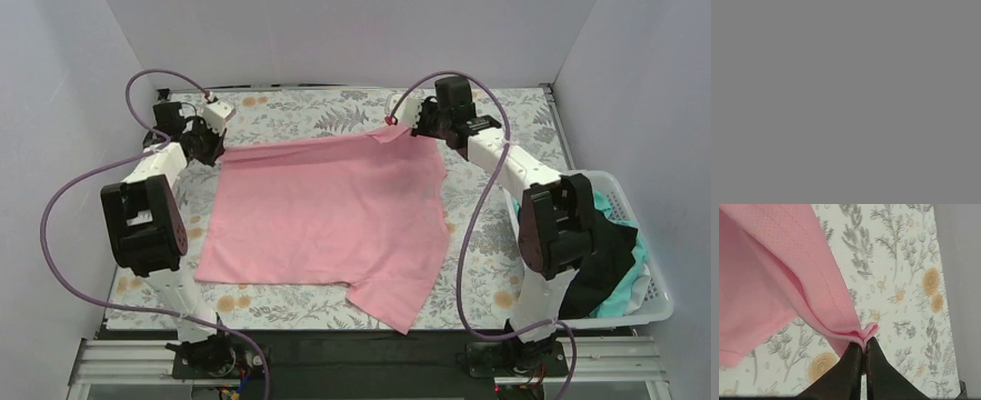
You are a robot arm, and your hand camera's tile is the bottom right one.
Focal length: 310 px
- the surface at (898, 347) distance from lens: 16.9 inches
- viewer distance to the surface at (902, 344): 17.0 inches
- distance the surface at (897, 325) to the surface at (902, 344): 1.3 inches
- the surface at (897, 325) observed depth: 16.4 inches
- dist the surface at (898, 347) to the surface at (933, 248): 5.8 inches
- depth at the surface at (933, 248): 17.0 inches
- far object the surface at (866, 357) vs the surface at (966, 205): the surface at (966, 205)
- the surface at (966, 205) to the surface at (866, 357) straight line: 14.2 inches
